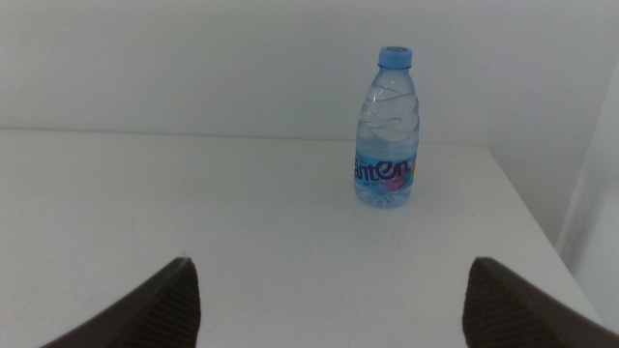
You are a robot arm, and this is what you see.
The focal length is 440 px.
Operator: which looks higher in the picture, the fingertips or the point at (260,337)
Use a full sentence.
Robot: In the picture, the fingertips appear higher than the point at (260,337).
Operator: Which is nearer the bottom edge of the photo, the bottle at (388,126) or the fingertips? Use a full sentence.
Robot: The fingertips are nearer the bottom of the photo than the bottle at (388,126).
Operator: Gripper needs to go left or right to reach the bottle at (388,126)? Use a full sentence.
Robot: Relative to the gripper, the bottle at (388,126) is on the right.
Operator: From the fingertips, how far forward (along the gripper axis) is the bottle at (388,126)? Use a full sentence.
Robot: Only counting the approach direction, the bottle at (388,126) is forward of the fingertip plane by 32.2 cm.
